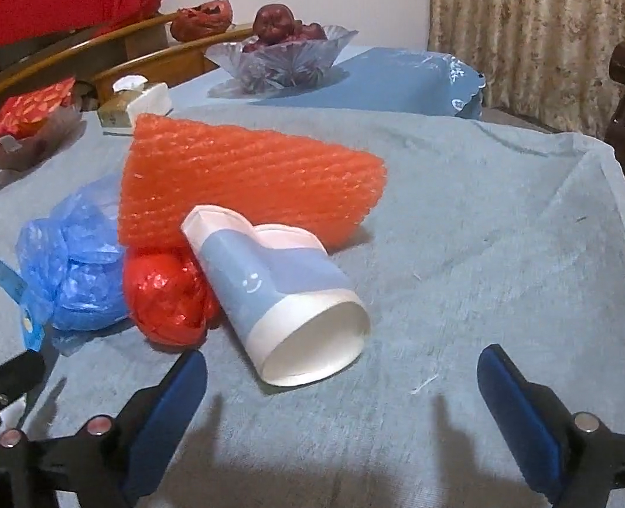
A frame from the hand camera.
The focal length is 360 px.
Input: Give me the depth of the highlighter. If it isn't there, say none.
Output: none
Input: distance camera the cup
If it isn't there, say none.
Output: About 130 millimetres.
